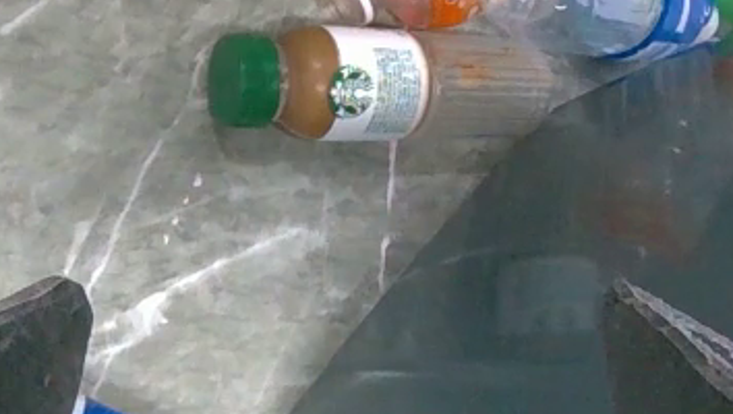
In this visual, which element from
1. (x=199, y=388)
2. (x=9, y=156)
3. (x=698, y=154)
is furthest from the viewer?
(x=199, y=388)

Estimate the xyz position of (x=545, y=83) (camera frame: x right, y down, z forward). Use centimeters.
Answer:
(9.4, -6.5, 46.8)

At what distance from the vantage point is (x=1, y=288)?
354 mm

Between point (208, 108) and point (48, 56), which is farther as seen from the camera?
point (208, 108)

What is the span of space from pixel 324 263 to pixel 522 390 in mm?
175

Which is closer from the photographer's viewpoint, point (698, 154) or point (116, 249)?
point (698, 154)

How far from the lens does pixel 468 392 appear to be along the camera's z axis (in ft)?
0.97

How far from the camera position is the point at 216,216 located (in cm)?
40.4

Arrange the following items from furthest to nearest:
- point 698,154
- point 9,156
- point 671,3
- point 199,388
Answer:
point 671,3 > point 199,388 > point 9,156 > point 698,154

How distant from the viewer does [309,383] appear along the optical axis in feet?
1.37

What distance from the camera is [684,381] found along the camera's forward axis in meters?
0.11

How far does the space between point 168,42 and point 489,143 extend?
0.18m

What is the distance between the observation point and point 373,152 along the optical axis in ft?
1.49

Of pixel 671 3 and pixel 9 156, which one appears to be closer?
pixel 9 156

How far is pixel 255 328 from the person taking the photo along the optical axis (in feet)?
1.34

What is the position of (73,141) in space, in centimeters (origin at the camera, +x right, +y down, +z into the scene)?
(-12.3, -2.7, 37.6)

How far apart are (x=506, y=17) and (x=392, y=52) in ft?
0.26

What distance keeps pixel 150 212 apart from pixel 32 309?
0.27 meters

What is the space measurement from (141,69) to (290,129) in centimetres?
7.1

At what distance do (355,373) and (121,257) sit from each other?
111mm

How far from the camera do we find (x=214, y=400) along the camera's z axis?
0.39 m

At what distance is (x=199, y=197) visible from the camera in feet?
1.32

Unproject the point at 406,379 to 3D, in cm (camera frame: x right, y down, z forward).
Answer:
(1.5, 6.5, 33.6)
